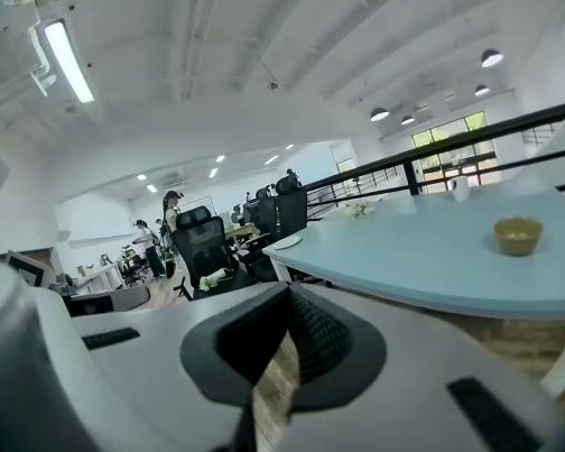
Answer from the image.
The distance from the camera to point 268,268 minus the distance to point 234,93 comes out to -4.9 feet.
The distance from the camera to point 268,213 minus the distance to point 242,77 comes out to -1.6 feet.
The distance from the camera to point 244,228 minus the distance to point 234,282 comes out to 3.1 feet.
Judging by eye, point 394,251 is 1.4 feet from the camera.
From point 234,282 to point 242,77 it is 11.5 feet.
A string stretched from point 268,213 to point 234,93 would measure 9.6 feet.
